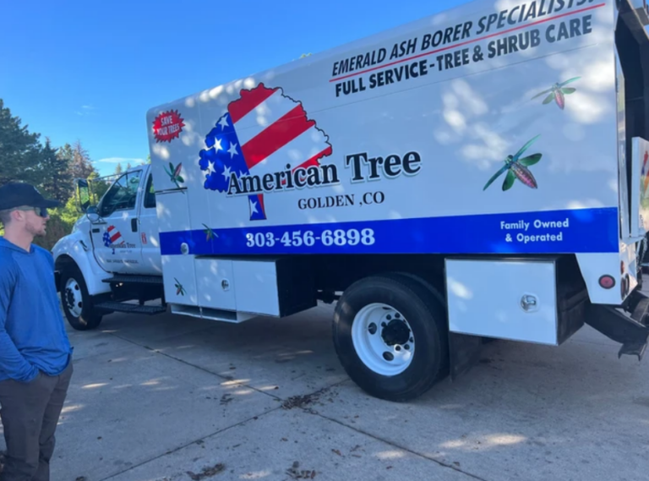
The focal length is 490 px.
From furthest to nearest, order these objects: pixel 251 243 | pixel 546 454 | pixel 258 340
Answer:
pixel 258 340 → pixel 251 243 → pixel 546 454

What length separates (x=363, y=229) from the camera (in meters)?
4.45

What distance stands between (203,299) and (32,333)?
3294 millimetres

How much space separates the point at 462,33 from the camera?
12.3 ft

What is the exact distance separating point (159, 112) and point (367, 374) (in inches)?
162

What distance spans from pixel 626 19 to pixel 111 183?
685 cm

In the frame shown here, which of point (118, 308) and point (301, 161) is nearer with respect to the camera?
point (301, 161)

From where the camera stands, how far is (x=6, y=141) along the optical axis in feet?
125

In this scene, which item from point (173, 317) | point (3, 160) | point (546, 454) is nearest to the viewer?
point (546, 454)

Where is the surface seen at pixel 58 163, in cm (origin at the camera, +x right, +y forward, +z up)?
(-2592, 4781, 750)

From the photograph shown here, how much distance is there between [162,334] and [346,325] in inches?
158

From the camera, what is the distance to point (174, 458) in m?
3.59

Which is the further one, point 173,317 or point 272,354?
point 173,317

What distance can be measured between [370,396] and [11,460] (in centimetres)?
284

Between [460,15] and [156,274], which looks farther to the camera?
[156,274]

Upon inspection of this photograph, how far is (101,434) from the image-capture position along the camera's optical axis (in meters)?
4.10

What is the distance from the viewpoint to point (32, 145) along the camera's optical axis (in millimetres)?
40719

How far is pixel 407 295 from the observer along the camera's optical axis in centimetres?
419

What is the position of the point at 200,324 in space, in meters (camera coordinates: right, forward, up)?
(-2.03, 8.05, -1.37)

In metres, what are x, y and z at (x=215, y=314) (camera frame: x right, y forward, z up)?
(-1.33, 5.98, -0.90)

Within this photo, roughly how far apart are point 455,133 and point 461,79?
1.32 feet

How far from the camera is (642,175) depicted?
380 cm

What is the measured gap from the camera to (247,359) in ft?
19.5
